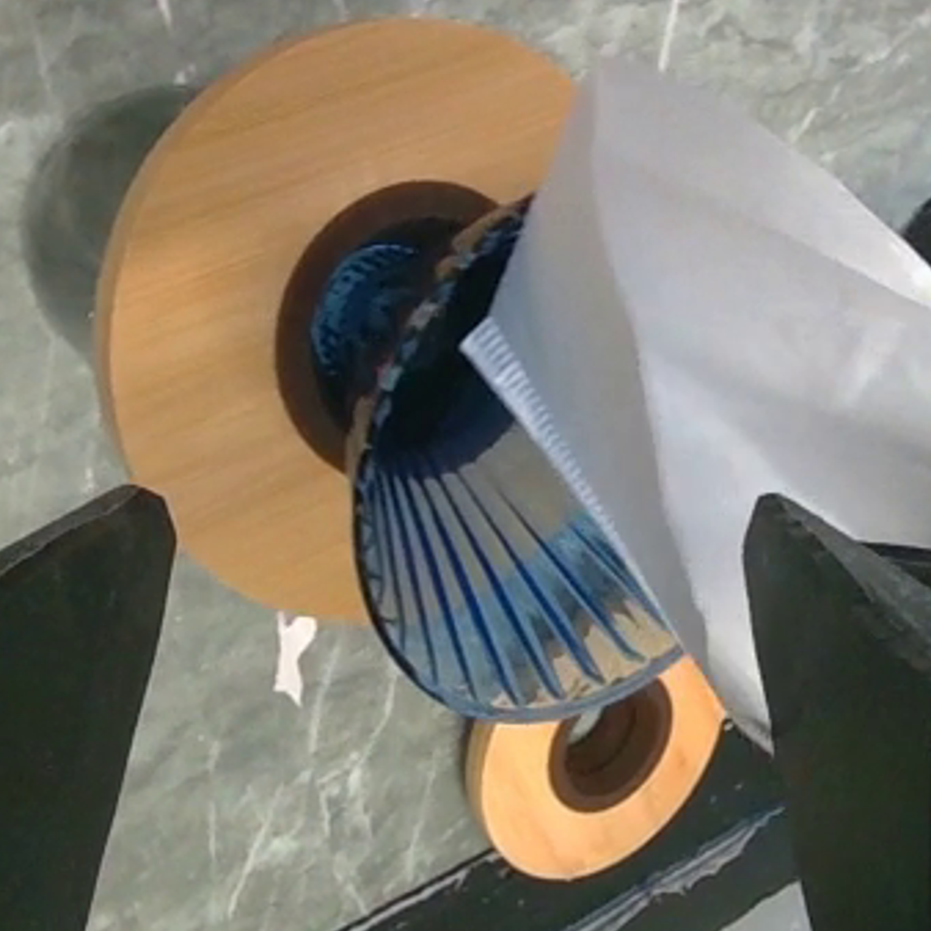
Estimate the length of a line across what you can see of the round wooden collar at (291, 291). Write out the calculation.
Actual span ≈ 10.5 cm
Opposite edges: (187, 551), (402, 17)
Span in pixels = √((402 - 187)² + (551 - 17)²) = 576 px
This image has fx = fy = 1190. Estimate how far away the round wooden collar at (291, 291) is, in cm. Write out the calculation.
Distance = focal length · actual span / span in pixels = 1190 · 10.5 / 576 = 21.7 cm
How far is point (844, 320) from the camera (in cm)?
14.9
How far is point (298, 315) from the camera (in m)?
0.219
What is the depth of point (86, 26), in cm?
32.0
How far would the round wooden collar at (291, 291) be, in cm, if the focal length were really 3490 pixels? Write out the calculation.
Distance = focal length · actual span / span in pixels = 3490 · 10.5 / 576 = 63.6 cm
